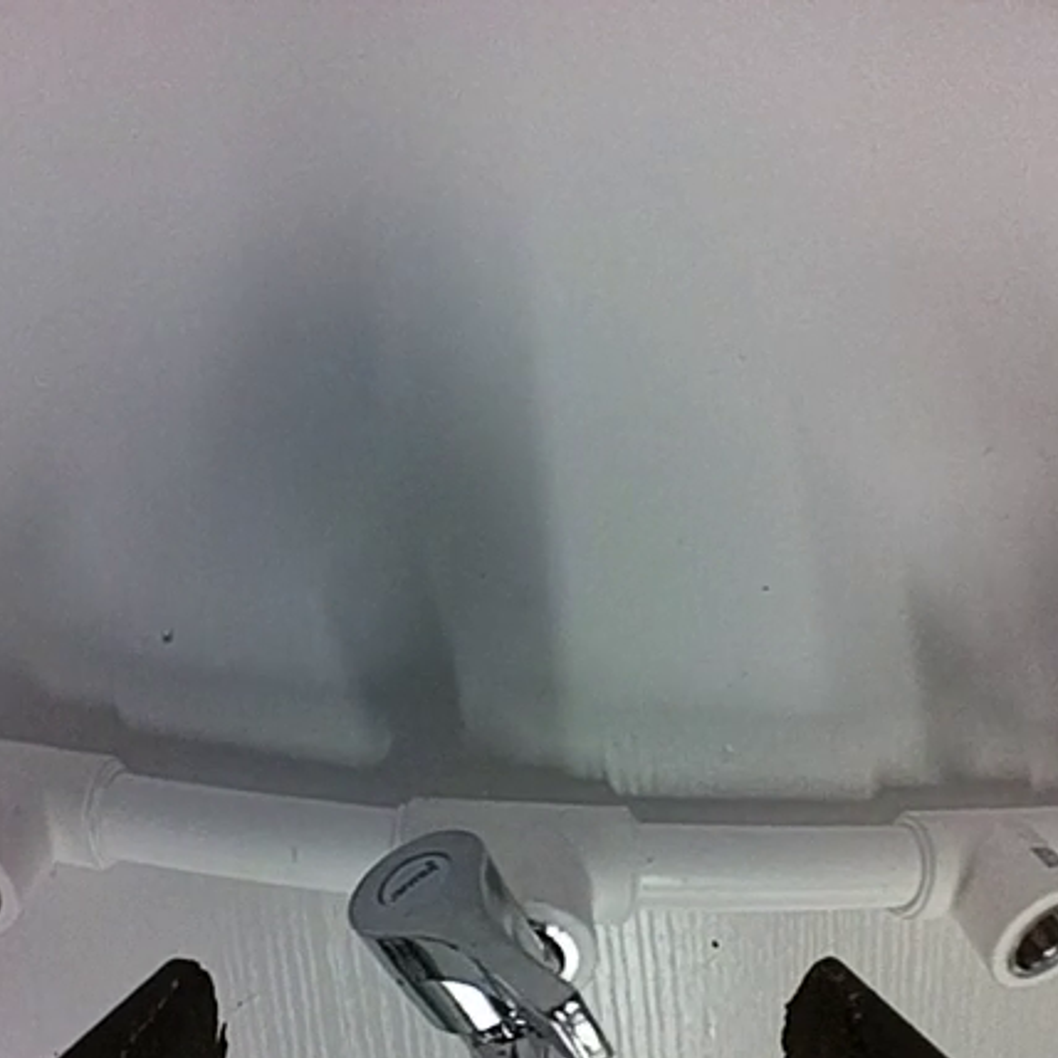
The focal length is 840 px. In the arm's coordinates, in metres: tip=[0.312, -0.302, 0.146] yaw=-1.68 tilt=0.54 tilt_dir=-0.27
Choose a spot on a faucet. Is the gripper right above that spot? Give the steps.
Faucet: pixel (438, 913)
Where the gripper would land: (487, 885)
Gap right in the image ≈ -0.009 m
Gap up in the image ≈ -0.004 m
Image right, in the arm's axes = (cos(yaw), sin(yaw)) = (cos(-1.68), sin(-1.68)) = (-0.109, -0.994)
Image up, in the arm's axes = (-sin(yaw), cos(yaw)) = (0.994, -0.109)
Move = gap right × image right + gap up × image up = -0.009 × (-0.109, -0.994) + (-0.004) × (0.994, -0.109) = (-0.003, 0.009) m
Target = tip + move = (0.312, -0.302) + (-0.003, 0.009) = (0.309, -0.293) m
Distance to move = √((-0.003)² + 0.009²) = 0.009 m
Lined up (within 0.02 m)? 0.009 < 0.02, so yes
